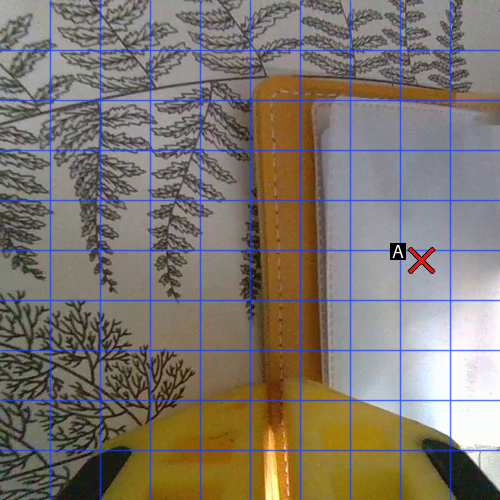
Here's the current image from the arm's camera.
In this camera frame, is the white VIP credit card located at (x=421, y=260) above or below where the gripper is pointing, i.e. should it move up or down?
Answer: Go up.
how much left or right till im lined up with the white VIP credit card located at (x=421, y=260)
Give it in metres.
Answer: Something like 0.035 meters right.
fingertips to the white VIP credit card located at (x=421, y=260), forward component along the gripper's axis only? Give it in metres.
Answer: 0.018 meters from the fingertips.
